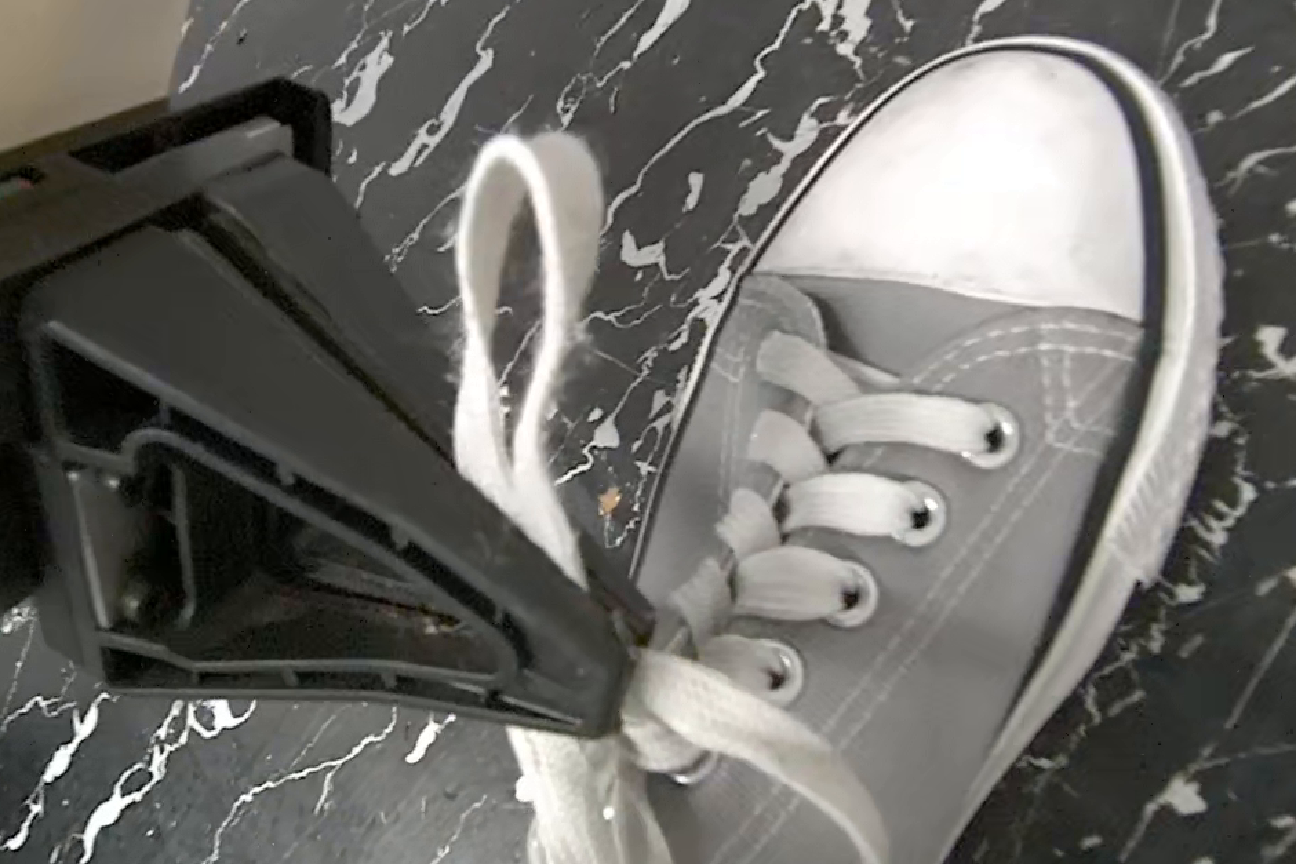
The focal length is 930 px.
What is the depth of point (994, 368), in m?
0.15
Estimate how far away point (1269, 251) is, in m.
0.17
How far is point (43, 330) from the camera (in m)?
0.10
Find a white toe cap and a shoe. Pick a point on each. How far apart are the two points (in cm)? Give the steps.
White toe cap: at (975, 192), depth: about 16.0 cm
Shoe: at (912, 514), depth: about 14.3 cm
Gap in the image plane: about 5.4 cm
Depth gap = 16.0 - 14.3 = 1.7 cm
Total distance = sqrt(gap in the image plane^2 + depth gap^2) = sqrt(5.4^2 + 1.7^2) = 5.7 cm
